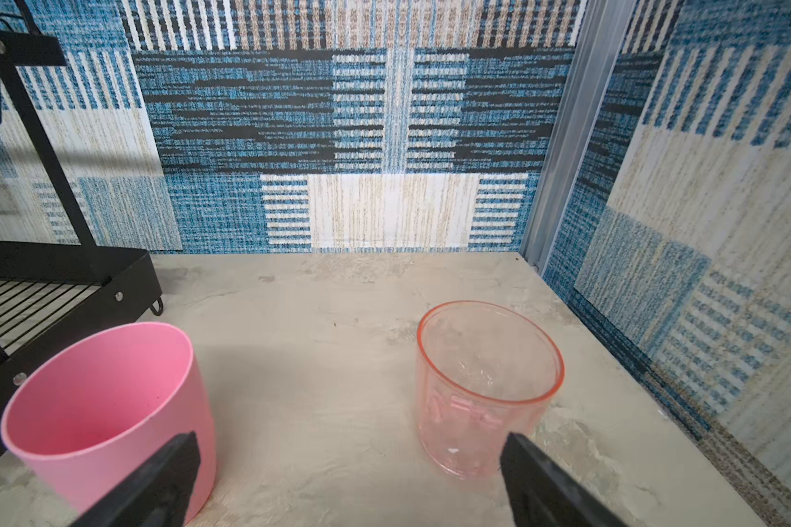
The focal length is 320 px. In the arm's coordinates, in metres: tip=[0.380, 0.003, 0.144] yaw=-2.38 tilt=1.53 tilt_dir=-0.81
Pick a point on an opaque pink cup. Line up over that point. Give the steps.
Opaque pink cup: at (116, 393)
Where the gripper would land: below the picture
Error right in the picture ≈ -0.146 m
Error up in the picture ≈ 0.082 m
Picture right, in the arm's axes = (cos(yaw), sin(yaw)) = (cos(-2.38), sin(-2.38)) = (-0.724, -0.690)
Picture up, in the arm's axes = (-sin(yaw), cos(yaw)) = (0.690, -0.724)
Move = error right × picture right + error up × picture up = -0.146 × (-0.724, -0.690) + 0.082 × (0.690, -0.724) = (0.162, 0.041) m
Target = tip + move = (0.380, 0.003) + (0.162, 0.041) = (0.542, 0.044) m
Length of the move = √(0.162² + 0.041²) = 0.167 m
Lined up before moving (within 0.02 m)? 0.167 ≥ 0.02, so no
